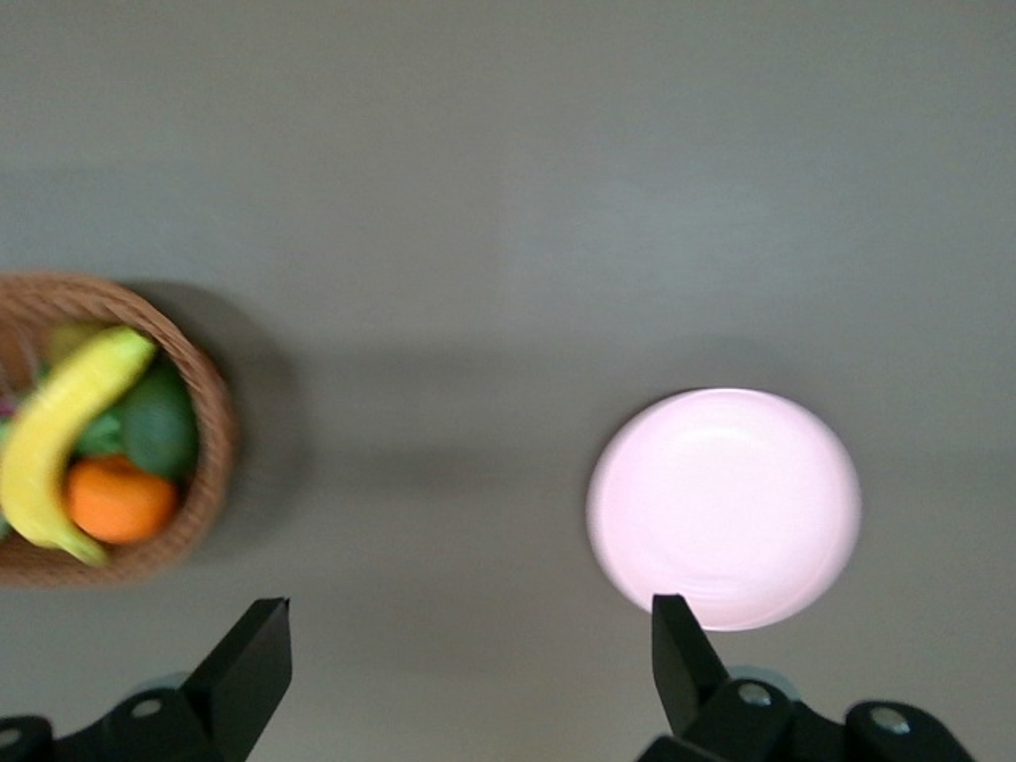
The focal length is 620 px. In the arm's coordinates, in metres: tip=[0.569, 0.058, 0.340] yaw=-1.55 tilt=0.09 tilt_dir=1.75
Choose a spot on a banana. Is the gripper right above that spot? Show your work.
Banana: pixel (64, 437)
Spot straight below the gripper: (533, 402)
Error right in the image ≈ -0.337 m
Error up in the image ≈ -0.013 m
Image right, in the arm's axes = (cos(yaw), sin(yaw)) = (cos(-1.55), sin(-1.55)) = (0.021, -1.000)
Image up, in the arm's axes = (-sin(yaw), cos(yaw)) = (1.000, 0.021)
Move = error right × image right + error up × image up = -0.337 × (0.021, -1.000) + (-0.013) × (1.000, 0.021) = (-0.020, 0.337) m
New position = tip + move = (0.569, 0.058) + (-0.020, 0.337) = (0.549, 0.395) m
Length of the move = √((-0.020)² + 0.337²) = 0.338 m
Lined up (within 0.02 m)? 0.338 ≥ 0.02, so no
